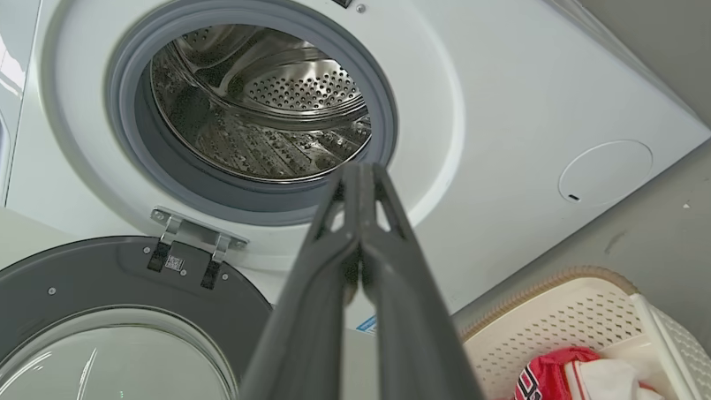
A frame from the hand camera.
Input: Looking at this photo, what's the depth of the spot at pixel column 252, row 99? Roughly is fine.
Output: around 91 cm
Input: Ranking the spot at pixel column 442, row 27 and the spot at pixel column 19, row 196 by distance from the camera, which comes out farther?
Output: the spot at pixel column 19, row 196
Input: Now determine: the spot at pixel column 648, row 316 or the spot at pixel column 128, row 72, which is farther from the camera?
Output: the spot at pixel column 128, row 72
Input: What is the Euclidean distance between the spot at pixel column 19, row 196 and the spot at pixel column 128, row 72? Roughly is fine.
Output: around 27 cm
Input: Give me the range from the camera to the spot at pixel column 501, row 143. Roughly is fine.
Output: around 50 cm
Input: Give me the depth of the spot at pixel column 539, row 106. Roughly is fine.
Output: around 47 cm
